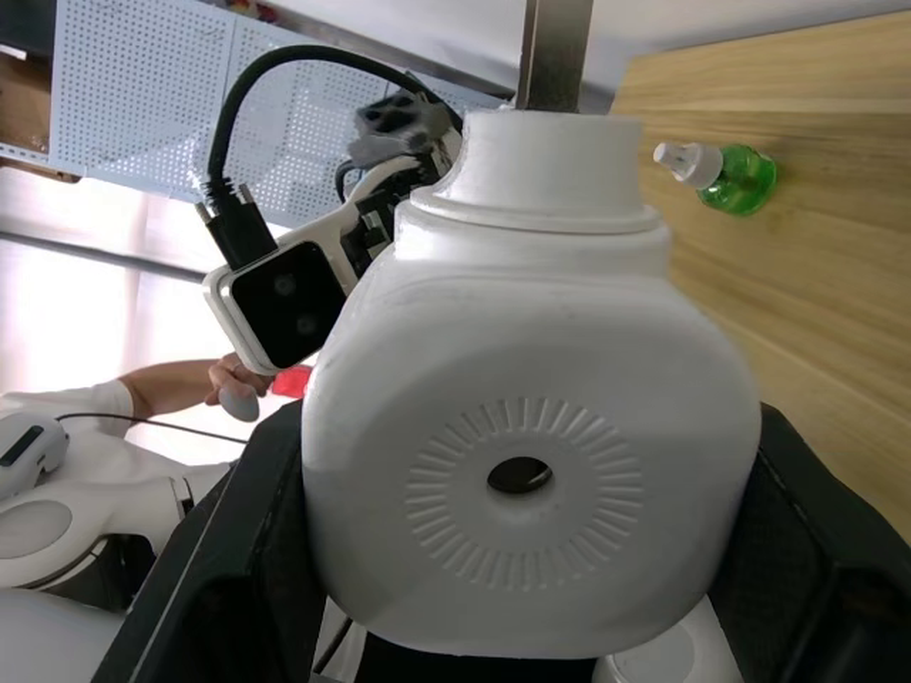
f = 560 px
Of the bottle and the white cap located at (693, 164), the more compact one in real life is the white cap.
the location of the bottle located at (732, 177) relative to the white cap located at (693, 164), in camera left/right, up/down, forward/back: 1.1 inches right, 0.3 inches down and 0.1 inches forward
